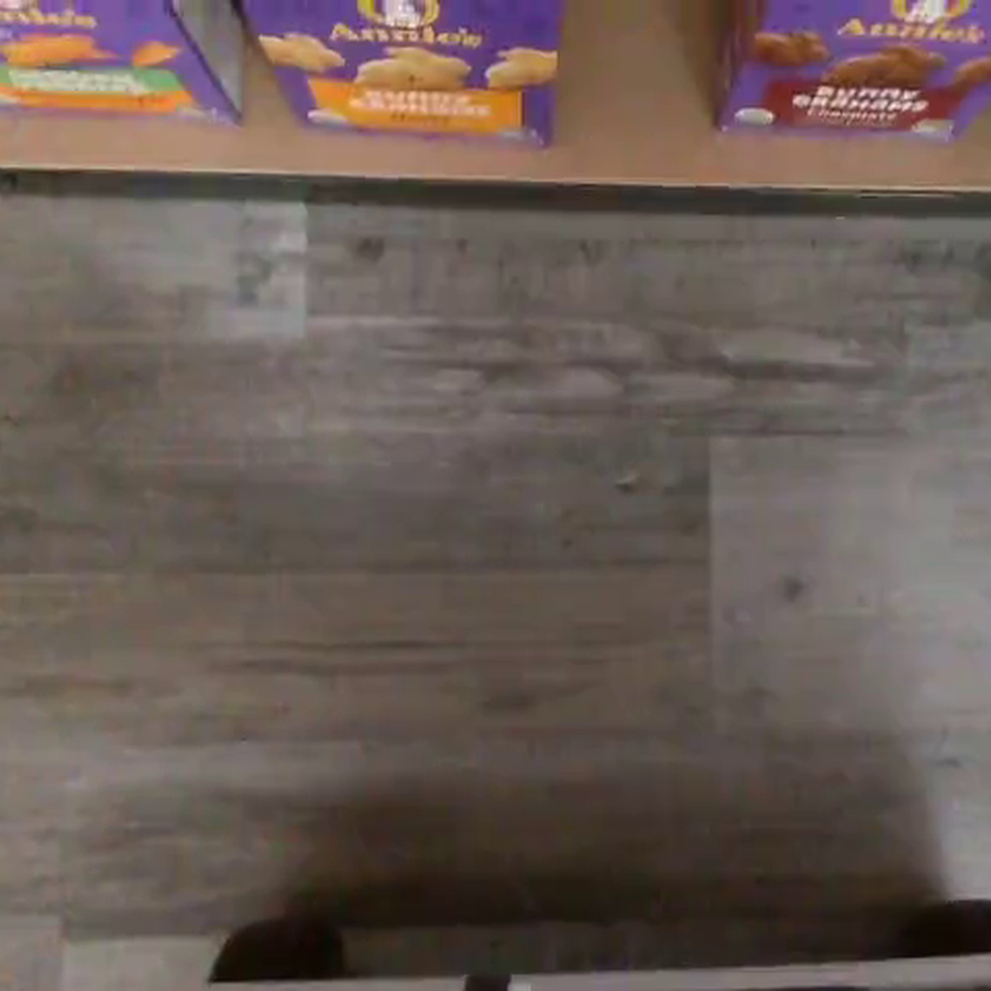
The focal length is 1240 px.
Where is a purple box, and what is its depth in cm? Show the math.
Position in the image: (393, 67)
Edge pixels: (277, 72), (556, 72)
Apparent size = 556 - 277 = 279 px
Physical size ~ 13.5 cm
Depth = focal length * physical size / apparent size = 1240 * 13.5 / 279 = 60.0 cm
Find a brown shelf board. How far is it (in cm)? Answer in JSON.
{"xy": [641, 56], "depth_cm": 71.2}
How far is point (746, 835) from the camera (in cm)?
76.7
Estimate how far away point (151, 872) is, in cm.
73.8
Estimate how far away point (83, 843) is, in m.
0.736
